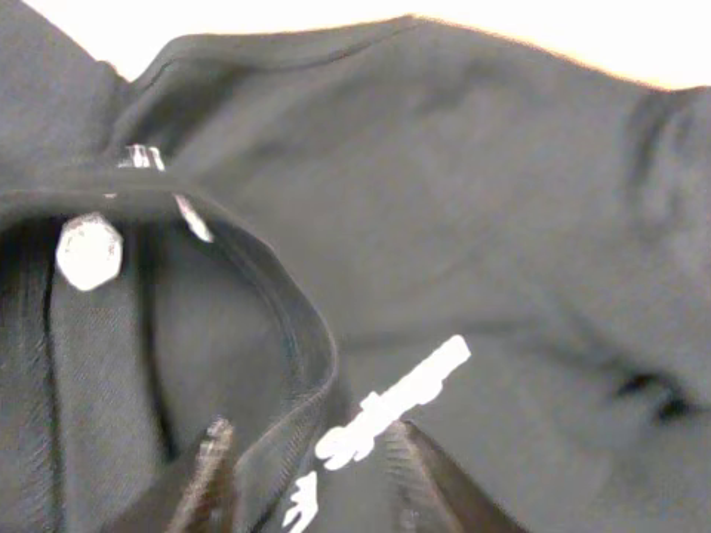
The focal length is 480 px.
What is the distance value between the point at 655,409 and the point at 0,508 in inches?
9.14

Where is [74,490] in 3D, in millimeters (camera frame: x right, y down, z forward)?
(-78, 62, 127)

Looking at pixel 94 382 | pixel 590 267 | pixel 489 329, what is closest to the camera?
pixel 94 382

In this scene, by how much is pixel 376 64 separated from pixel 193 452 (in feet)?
0.562

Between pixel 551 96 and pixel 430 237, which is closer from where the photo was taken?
pixel 430 237

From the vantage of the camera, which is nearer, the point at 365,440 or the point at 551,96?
the point at 365,440

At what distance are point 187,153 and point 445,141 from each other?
0.337 ft

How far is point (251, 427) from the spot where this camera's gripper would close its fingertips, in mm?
60

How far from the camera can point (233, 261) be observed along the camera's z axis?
6.12 inches

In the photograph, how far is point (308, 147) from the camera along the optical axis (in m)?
0.180

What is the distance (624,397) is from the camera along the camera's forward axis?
0.656ft

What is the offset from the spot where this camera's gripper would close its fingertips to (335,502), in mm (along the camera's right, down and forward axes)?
(0, 42, 60)

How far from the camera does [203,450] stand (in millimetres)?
75

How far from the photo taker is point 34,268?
0.134 m

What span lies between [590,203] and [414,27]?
10.9 centimetres

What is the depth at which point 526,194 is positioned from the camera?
207 millimetres

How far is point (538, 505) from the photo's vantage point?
178mm

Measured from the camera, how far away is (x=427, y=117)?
0.200 m

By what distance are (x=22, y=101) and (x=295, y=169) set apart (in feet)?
0.308

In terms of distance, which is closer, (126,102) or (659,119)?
(126,102)

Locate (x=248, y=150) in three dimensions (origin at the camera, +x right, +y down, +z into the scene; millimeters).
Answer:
(-39, -42, 172)

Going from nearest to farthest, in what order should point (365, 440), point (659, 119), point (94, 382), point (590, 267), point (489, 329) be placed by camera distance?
point (94, 382) < point (365, 440) < point (489, 329) < point (590, 267) < point (659, 119)

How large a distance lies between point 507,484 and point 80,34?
0.221 metres

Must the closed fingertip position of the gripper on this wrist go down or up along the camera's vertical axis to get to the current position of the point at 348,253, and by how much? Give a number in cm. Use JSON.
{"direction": "up", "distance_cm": 3.9}

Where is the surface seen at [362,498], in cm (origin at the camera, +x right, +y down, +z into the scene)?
(0.2, 7.6, 15.8)

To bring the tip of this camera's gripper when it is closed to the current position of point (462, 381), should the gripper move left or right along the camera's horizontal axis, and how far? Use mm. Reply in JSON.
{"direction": "right", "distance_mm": 46}

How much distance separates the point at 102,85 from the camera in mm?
161
